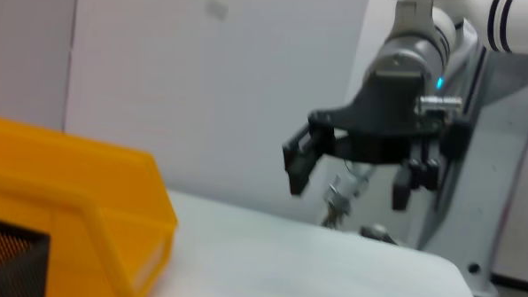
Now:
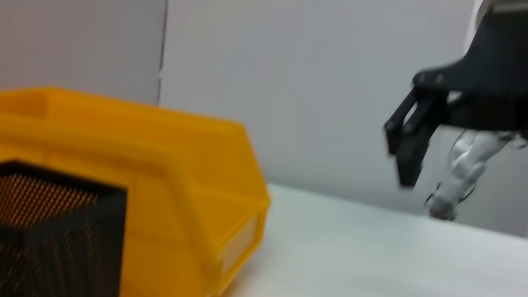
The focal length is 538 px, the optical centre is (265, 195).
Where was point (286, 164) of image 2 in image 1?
[194, 174]
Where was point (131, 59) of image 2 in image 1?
[41, 72]
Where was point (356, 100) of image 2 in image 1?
[258, 119]
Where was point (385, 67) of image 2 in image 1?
[284, 91]
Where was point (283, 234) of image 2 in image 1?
[190, 247]
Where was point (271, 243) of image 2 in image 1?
[178, 256]
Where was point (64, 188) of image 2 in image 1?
out of view
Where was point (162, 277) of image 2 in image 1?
out of view
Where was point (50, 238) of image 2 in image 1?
out of view
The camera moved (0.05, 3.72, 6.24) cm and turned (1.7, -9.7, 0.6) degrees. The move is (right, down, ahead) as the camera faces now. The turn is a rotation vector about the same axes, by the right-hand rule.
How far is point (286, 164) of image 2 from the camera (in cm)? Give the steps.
Match in image 1: (194, 174)
Lens distortion: small
Corrected for the turn = (194, 174) rotated by (-1.7, 9.7, -0.6) degrees = (285, 190)
Disparity in y = 190 - 164 = 26 px
Pixels from centre = 190 - 195 = -5 px
Depth = (focal length * move down - pixels from centre * move ahead) / disparity = (538 * 3.72 - (-5) * 6.24) / 26 = (2001.36 - (-31.2)) / 26 = 2032.56 / 26 = 78.2 cm
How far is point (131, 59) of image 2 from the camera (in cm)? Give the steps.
Match in image 1: (41, 72)
Lens distortion: small
Corrected for the turn = (41, 72) rotated by (-1.7, 9.7, -0.6) degrees = (142, 97)
Disparity in y = 97 - 59 = 38 px
Pixels from centre = 97 - 195 = -98 px
Depth = (focal length * move down - pixels from centre * move ahead) / disparity = (538 * 3.72 - (-98) * 6.24) / 38 = (2001.36 - (-611.52)) / 38 = 2612.88 / 38 = 68.8 cm
